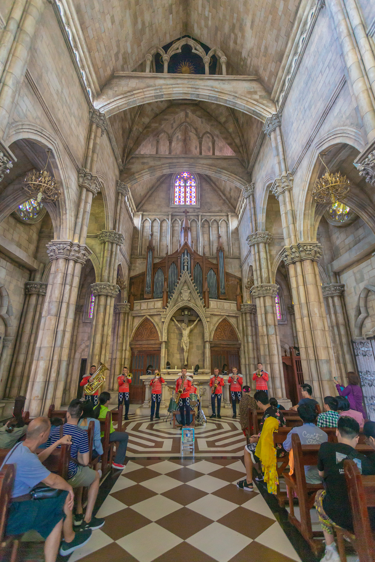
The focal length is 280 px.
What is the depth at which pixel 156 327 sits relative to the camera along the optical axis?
16234 mm

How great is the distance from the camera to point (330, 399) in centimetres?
409

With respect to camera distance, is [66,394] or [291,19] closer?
[291,19]

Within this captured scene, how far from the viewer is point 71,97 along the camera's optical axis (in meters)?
8.97

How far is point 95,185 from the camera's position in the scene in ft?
33.6

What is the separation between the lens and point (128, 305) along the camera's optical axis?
55.5 ft

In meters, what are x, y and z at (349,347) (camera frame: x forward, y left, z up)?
(11.59, -6.85, -2.80)

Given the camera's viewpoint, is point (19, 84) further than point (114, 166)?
No

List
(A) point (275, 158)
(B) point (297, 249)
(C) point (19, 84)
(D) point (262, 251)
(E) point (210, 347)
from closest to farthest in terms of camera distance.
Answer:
1. (C) point (19, 84)
2. (B) point (297, 249)
3. (A) point (275, 158)
4. (D) point (262, 251)
5. (E) point (210, 347)

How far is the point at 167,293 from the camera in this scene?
17.0 meters

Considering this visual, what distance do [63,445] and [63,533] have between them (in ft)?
2.85

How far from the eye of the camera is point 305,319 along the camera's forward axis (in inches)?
322

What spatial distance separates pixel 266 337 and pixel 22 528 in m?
10.9

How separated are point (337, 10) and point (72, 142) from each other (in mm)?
7948

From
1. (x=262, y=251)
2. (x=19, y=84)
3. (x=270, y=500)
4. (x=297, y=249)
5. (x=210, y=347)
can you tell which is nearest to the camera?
(x=270, y=500)

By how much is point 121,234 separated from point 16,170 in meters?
5.20

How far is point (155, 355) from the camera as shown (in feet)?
52.4

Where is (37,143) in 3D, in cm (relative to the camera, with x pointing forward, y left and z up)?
(747, 409, 373)

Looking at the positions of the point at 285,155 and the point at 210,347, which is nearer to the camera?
the point at 285,155

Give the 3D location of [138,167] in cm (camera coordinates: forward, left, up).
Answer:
(1598, 283, 661)

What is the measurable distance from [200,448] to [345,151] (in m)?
8.70

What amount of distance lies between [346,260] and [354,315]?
231cm

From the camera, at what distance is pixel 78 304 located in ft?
56.9
